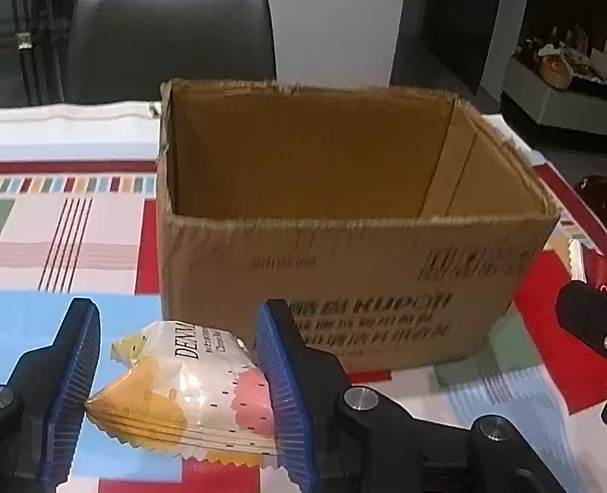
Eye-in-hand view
Depth-wise, the surface at (504, 117) exceeds the surface at (207, 131) by 83.3 in.
Depth-wise, the surface at (59, 67) exceeds the surface at (554, 318) by 34.6 in.
Depth-wise, the surface at (433, 165) exceeds the surface at (238, 237) by 7.2 in.
The camera is separated from the surface at (431, 225) by 8.9 in.
